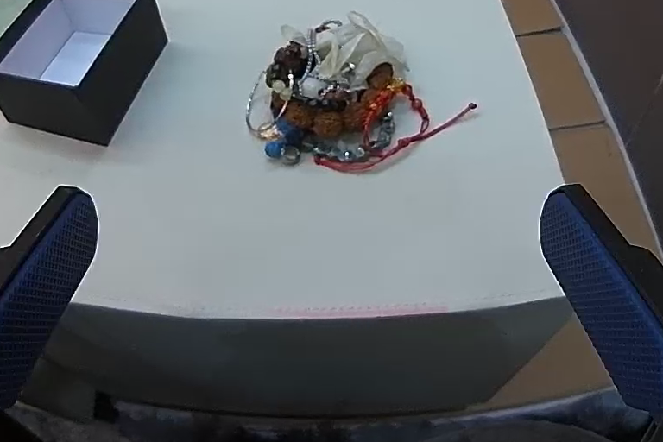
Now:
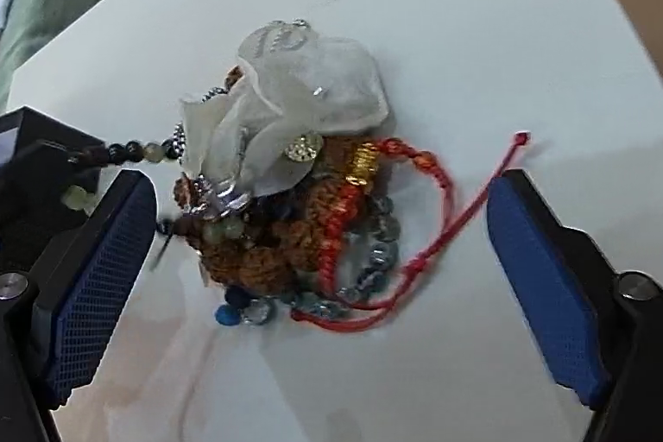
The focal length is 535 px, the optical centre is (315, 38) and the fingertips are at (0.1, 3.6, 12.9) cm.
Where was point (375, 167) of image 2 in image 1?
[394, 94]
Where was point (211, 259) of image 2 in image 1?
[291, 107]
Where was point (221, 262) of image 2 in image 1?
[303, 113]
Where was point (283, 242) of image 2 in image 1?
[347, 112]
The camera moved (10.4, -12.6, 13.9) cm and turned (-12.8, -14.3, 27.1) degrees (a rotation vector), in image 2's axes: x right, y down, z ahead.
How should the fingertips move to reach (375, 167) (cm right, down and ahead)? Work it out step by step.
In image 1: (394, 94)
Lens distortion: small
Corrected for the turn = (394, 94) rotated by (12.8, 14.3, -27.1) degrees = (525, -102)
Shift in y = -102 - 167 = -269 px
Pixels from centre = -102 - 38 = -140 px
Depth = (focal length * move down - pixels from centre * move ahead) / shift = (535 * (-12.6) - (-140) * 13.9) / (-269) = (-6741 - (-1946)) / (-269) = -4795 / (-269) = 17.8 cm
Right of the camera = (x - centre x) * depth / focal length = (375 - 315) * 17.8 / 535 = 2.0 cm
Down from the camera = (y - centre y) * depth / focal length = (167 - 38) * 17.8 / 535 = 4.3 cm
Offset = (right, down, depth) - fingertips = (2.0, 4.3, 17.8) - (0.1, 3.6, 12.9) = (1.9, 0.7, 4.9) cm
If I closed now, would that point be between the fingertips? no
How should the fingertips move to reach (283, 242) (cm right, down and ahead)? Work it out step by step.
In image 1: (347, 112)
Lens distortion: small
Corrected for the turn = (347, 112) rotated by (12.8, 14.3, -27.1) degrees = (485, -60)
Shift in y = -60 - 242 = -302 px
Pixels from centre = -60 - 38 = -98 px
Depth = (focal length * move down - pixels from centre * move ahead) / shift = (535 * (-12.6) - (-98) * 13.9) / (-302) = (-6741 - (-1362.2)) / (-302) = -5378.8 / (-302) = 17.8 cm
Right of the camera ~ -1.1 cm
Down from the camera ~ 7.2 cm
Offset = (right, down, depth) - fingertips = (-1.1, 7.2, 17.8) - (0.1, 3.6, 12.9) = (-1.2, 3.6, 4.9) cm
If I closed now, would that point be between the fingertips? no
